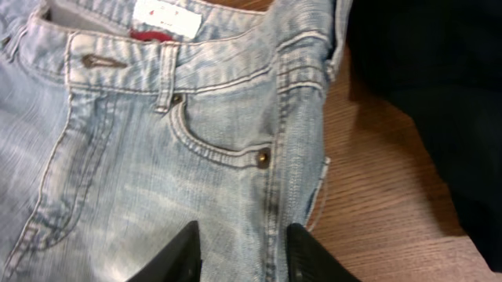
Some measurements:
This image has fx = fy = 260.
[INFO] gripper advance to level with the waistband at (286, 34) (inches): 2.8
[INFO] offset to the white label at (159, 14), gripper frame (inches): 2.7 left, 3.1 up and 5.5 forward
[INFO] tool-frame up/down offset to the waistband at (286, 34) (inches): 2.6 up
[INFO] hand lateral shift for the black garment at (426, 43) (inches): 3.9 right
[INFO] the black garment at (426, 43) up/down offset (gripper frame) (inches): 2.4 up
